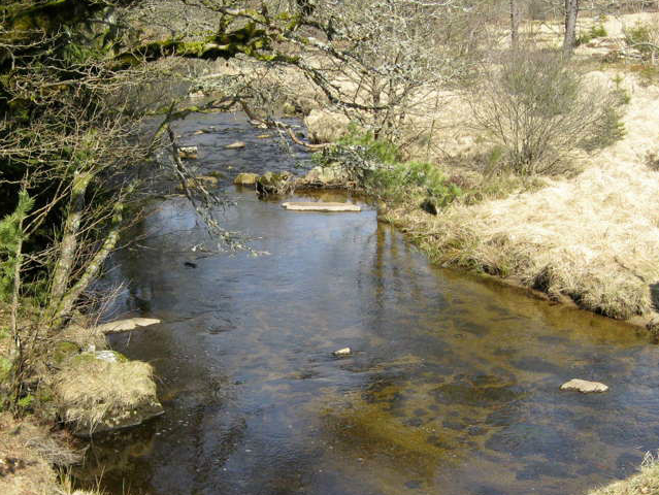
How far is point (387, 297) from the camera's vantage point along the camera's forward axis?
15815 millimetres

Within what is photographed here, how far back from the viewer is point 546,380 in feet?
40.9

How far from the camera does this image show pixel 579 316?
15027mm

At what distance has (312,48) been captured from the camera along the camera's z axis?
10.0 metres

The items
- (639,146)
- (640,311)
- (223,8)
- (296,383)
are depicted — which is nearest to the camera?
(223,8)

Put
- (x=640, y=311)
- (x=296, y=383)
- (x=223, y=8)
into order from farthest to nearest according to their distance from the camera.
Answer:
1. (x=640, y=311)
2. (x=296, y=383)
3. (x=223, y=8)

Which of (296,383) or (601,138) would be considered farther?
(601,138)

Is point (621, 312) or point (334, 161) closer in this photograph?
point (334, 161)

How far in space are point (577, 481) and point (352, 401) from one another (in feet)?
10.4

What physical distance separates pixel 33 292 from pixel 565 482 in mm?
6764

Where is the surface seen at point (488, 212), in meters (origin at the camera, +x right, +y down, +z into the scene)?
(3.43, -0.75, 19.20)

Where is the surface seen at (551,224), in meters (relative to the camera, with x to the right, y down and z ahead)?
(4.43, -0.47, 17.81)

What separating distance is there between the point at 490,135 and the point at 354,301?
8.62 m

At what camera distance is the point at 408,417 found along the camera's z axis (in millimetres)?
11236

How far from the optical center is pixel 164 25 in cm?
1177

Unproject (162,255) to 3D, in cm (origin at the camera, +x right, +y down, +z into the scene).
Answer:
(-329, 15, 1739)

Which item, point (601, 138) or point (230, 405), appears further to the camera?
point (601, 138)

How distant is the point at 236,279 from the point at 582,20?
1305 inches

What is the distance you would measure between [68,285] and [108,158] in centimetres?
192

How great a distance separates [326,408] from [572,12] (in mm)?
23784

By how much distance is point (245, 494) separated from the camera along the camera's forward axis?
9324mm

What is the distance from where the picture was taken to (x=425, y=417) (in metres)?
11.2

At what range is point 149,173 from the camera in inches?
609
